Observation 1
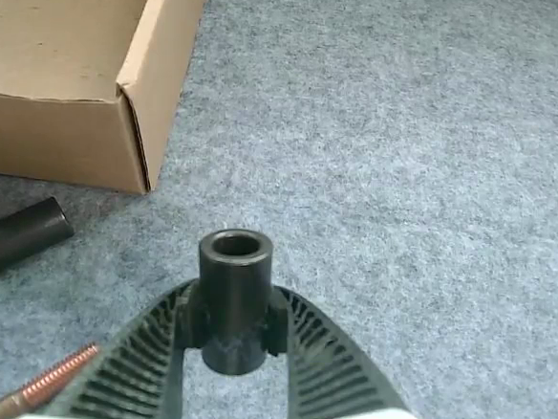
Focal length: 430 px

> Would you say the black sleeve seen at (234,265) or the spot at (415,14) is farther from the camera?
the spot at (415,14)
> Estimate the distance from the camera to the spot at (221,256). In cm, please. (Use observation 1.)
10 cm
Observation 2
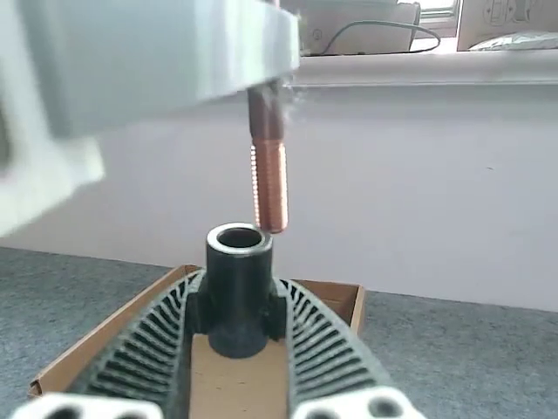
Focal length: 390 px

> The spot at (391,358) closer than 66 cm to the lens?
yep
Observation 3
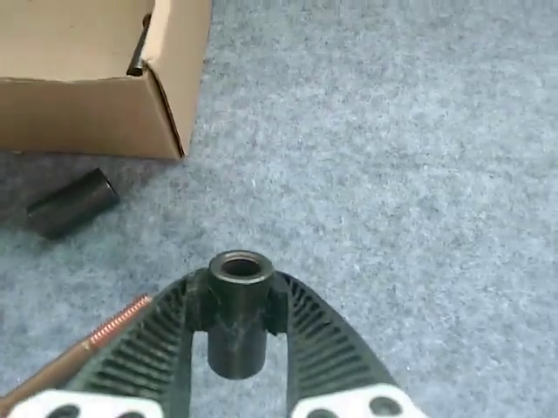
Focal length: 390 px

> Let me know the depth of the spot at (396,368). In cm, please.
16 cm
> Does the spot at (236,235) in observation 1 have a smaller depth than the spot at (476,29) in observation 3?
yep
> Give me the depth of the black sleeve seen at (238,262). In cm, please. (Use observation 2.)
10 cm
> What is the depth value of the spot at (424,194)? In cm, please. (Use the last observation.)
19 cm
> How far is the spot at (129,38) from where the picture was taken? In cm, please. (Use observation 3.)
23 cm
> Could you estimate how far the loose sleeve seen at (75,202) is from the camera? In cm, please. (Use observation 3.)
17 cm
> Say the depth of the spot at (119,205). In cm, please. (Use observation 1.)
19 cm
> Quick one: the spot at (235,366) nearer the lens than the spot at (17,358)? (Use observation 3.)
yep
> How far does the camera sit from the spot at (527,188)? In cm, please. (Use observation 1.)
23 cm
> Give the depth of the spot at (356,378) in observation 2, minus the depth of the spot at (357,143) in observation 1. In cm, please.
-15 cm
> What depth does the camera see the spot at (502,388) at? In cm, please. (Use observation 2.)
32 cm
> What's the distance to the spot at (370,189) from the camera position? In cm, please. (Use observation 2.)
42 cm
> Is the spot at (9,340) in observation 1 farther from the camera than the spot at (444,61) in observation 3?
nope
